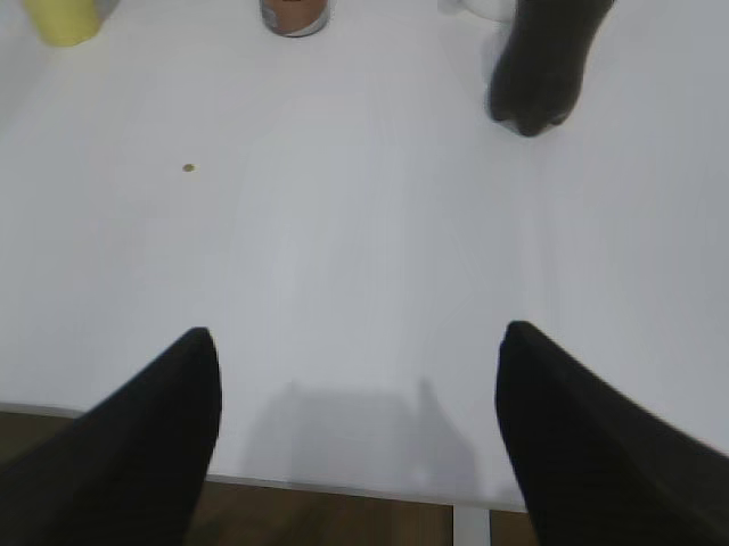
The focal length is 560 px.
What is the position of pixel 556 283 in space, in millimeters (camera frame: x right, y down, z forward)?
(111, 19, 329)

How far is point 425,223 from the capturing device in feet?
1.154

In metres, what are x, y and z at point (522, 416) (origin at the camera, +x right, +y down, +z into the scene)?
(0.029, 0.031, 0.106)

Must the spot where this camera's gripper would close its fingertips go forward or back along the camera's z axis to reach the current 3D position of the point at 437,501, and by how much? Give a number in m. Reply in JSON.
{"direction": "forward", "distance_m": 0.144}

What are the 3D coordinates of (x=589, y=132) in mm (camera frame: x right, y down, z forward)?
(157, -85, 397)

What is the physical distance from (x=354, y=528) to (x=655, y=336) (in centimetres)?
19.1

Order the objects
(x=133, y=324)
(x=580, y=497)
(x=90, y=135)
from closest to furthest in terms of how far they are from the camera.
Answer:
(x=580, y=497) < (x=133, y=324) < (x=90, y=135)

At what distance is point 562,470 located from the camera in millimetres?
89

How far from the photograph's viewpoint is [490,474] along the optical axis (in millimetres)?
271

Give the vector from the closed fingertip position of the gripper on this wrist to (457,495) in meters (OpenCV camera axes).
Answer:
(0.044, 0.090, 0.145)

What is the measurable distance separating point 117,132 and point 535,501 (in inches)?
14.83

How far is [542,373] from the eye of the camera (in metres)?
0.096

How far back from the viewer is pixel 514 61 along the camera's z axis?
0.360 m

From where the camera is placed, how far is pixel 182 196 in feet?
1.186

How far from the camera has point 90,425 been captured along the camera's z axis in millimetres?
82

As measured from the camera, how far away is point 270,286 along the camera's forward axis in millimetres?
325

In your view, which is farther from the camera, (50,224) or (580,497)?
(50,224)

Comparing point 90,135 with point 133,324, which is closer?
point 133,324

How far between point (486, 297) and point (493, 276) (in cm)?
1.5

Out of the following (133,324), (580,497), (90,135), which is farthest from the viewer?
(90,135)

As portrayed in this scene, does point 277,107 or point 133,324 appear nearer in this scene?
point 133,324

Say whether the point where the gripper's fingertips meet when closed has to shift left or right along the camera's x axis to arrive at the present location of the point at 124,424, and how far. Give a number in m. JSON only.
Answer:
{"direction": "left", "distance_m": 0.034}

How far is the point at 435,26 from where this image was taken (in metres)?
0.462

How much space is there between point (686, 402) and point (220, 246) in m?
0.271

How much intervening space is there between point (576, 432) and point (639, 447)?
0.010 meters

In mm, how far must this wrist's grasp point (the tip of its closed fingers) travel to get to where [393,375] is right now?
181

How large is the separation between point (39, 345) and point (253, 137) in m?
0.185
